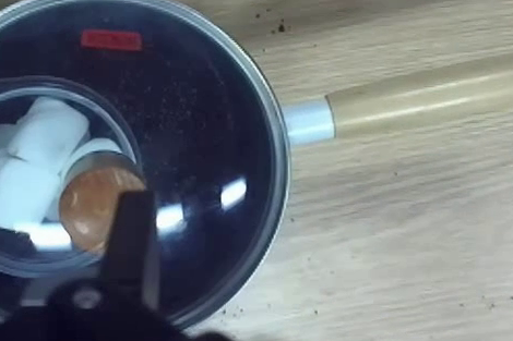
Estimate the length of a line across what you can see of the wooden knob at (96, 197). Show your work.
Real span ~ 3.6 cm
Edge pixels: (69, 233), (127, 157)
Span in pixels = sqrt((127 - 69)**2 + (233 - 157)**2) = 96 px
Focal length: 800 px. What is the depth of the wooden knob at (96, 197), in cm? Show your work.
Depth = focal length * real span / span in pixels = 800 * 3.6 / 96 = 30.0 cm
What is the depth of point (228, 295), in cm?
34.9
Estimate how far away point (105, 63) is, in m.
0.340
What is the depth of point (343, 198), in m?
0.465
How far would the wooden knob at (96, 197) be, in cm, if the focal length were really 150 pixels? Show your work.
Depth = focal length * real span / span in pixels = 150 * 3.6 / 96 = 5.6 cm
